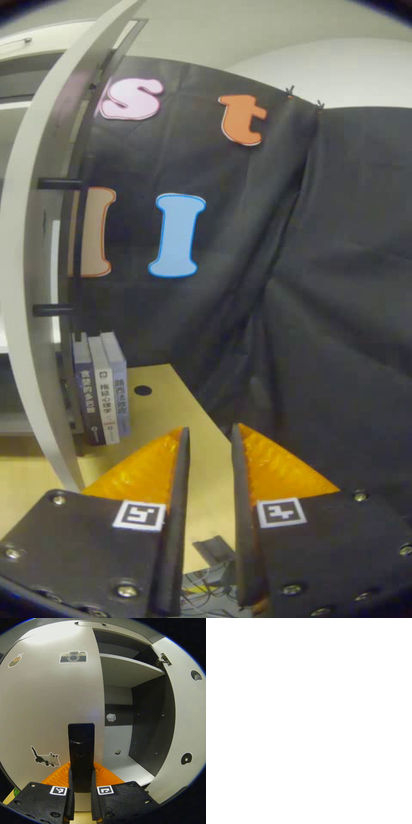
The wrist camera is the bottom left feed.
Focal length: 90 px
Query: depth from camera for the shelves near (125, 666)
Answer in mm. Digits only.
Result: 240
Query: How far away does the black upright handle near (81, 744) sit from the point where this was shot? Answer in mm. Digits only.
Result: 104
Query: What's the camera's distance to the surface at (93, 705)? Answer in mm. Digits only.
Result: 140
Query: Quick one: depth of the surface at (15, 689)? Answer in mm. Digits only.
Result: 98
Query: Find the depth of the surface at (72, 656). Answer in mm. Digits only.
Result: 124
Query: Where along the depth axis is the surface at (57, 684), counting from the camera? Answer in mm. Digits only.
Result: 122
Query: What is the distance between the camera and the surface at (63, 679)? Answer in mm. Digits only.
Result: 124
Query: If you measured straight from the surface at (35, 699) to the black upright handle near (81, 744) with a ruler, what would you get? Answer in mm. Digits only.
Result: 108
